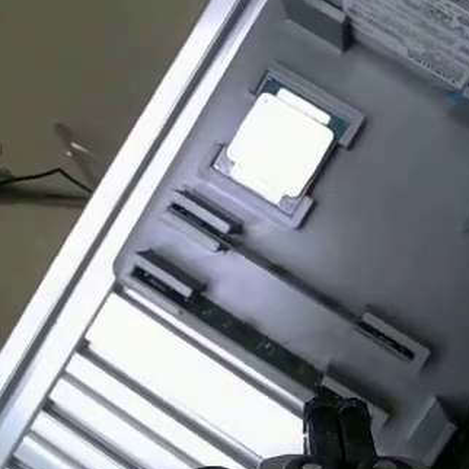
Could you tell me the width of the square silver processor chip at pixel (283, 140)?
roughly 4.2cm
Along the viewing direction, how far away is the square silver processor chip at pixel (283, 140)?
roughly 27.6cm
